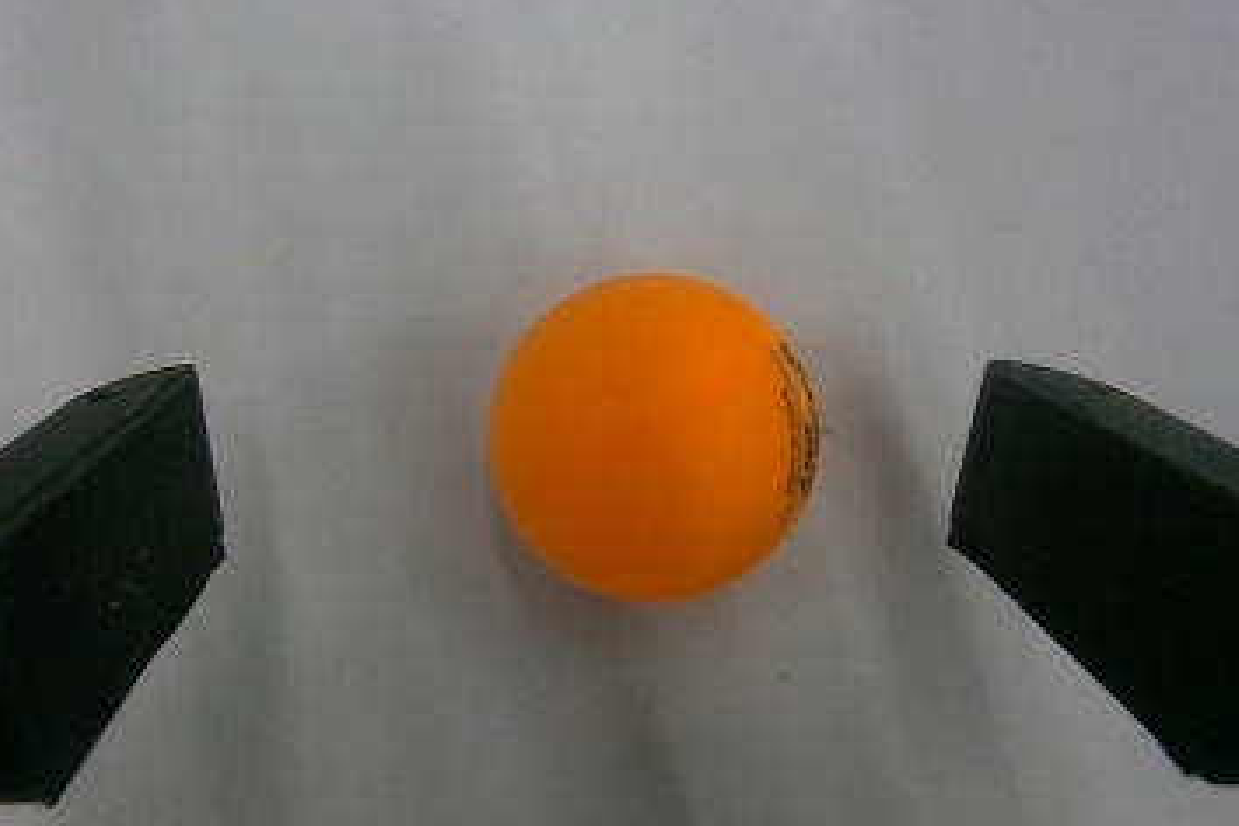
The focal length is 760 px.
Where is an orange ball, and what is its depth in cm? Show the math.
Pixel: (652, 411)
Opposite edges: (491, 437), (817, 437)
Apparent size = 817 - 491 = 326 px
Real size ≈ 3.7 cm
Distance from the camera = focal length · real size / apparent size = 760 · 3.7 / 326 = 8.6 cm
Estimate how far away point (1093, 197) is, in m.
0.113
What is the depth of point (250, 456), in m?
0.121
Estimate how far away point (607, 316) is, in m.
0.085
